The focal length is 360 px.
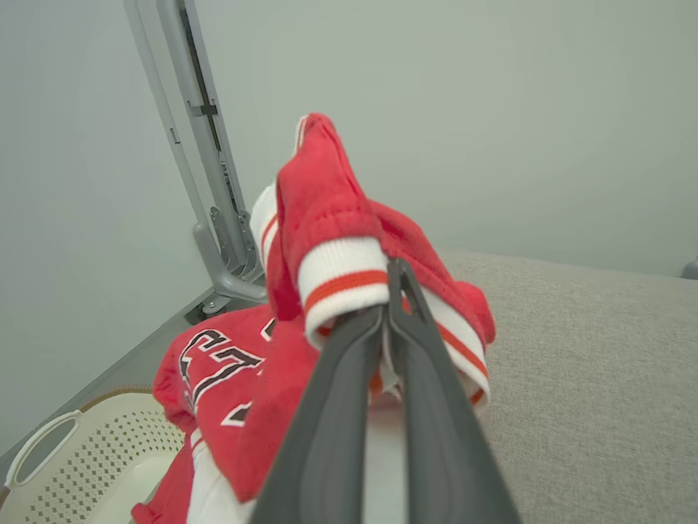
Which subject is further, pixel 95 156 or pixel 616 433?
pixel 95 156

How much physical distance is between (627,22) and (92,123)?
0.854 metres

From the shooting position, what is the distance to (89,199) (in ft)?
2.103

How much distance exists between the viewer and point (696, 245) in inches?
21.95

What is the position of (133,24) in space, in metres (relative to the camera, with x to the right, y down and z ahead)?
(-0.392, -0.432, 0.641)

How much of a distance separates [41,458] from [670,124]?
1.065 m

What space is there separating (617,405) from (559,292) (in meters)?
0.132

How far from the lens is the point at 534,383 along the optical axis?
0.840 feet

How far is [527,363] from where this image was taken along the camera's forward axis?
27.3 centimetres

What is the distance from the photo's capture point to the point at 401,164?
2.303 feet

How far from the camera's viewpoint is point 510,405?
0.803 ft

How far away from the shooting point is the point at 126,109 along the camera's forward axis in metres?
0.664

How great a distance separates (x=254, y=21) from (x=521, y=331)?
717 millimetres

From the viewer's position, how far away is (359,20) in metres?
0.594

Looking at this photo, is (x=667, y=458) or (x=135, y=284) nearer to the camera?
(x=667, y=458)

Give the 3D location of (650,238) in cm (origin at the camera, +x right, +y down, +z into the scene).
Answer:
(53.1, -4.1, 58.3)

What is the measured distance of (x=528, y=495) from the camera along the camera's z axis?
0.197 m

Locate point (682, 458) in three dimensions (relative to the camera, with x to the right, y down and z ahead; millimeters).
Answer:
(200, 118, 196)

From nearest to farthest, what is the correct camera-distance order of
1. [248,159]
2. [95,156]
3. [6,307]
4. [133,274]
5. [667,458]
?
[667,458] < [6,307] < [95,156] < [133,274] < [248,159]

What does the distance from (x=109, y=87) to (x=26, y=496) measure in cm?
64.0

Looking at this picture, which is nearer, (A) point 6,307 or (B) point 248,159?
(A) point 6,307

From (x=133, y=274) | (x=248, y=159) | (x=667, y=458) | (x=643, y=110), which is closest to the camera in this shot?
(x=667, y=458)

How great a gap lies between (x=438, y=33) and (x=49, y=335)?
0.828 m
